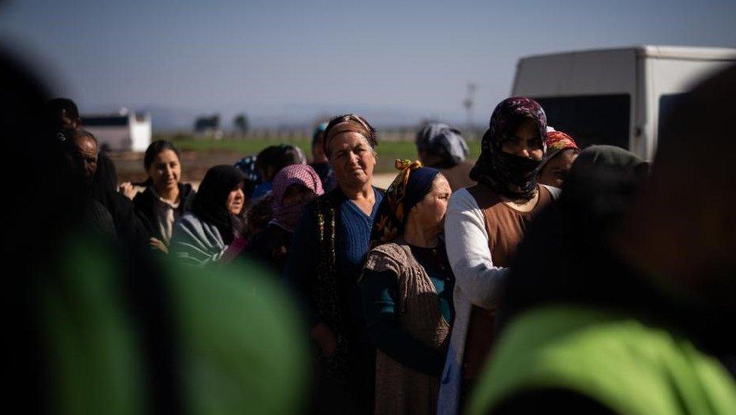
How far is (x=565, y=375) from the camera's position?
1.09m

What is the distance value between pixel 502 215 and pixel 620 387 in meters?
2.08

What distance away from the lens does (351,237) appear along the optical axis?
13.2 feet

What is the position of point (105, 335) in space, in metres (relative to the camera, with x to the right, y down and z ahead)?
(-0.28, 0.14, 0.88)

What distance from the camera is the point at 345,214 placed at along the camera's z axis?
4094 mm

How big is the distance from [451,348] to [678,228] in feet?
6.59

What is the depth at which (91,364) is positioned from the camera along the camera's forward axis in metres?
0.87

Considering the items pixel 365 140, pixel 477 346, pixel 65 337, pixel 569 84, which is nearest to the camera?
pixel 65 337

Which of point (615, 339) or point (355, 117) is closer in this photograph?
point (615, 339)

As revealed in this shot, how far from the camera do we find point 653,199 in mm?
1187

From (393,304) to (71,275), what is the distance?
262 cm

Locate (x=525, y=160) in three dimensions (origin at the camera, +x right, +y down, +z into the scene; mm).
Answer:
(619, -185, 3232)

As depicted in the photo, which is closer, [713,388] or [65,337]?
[65,337]

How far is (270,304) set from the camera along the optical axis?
104 cm

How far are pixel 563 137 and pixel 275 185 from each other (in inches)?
65.9

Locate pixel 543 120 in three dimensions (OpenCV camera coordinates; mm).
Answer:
(716, -354, 3367)

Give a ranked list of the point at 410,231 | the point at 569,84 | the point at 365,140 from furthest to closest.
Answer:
the point at 569,84
the point at 365,140
the point at 410,231

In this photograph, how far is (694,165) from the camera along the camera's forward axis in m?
1.14

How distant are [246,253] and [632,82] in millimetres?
5086

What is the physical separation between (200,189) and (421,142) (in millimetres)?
1751

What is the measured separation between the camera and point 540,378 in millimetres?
1101

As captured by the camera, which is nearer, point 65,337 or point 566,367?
point 65,337

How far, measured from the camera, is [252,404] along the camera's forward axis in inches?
38.0
